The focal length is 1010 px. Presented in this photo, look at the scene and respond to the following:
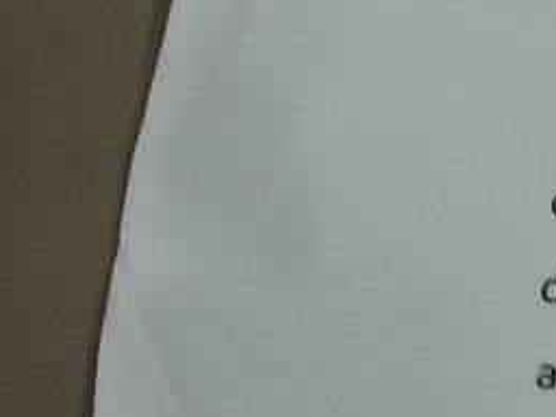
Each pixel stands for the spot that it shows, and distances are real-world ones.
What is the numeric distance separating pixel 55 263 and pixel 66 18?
59 mm

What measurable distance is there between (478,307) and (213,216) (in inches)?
2.77

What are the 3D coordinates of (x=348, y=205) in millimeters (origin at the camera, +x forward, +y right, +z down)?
(251, 17, -1)

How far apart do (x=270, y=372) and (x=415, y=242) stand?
1.88 inches

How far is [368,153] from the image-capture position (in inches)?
9.86

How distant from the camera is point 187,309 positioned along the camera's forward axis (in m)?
0.251

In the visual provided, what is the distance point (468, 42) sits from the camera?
0.250 meters

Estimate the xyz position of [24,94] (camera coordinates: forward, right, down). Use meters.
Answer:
(0.246, -0.060, -0.027)

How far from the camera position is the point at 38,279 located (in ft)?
0.819

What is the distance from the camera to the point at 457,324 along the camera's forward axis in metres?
0.256

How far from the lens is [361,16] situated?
247 mm

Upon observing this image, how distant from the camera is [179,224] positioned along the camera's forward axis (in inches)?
9.79

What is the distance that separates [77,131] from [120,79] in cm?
1.6

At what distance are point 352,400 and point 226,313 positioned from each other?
38 millimetres

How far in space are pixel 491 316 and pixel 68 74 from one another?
120 mm

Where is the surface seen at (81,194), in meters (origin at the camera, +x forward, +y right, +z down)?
(0.248, -0.047, -0.004)

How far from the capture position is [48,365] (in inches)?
9.91

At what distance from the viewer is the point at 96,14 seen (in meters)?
0.245
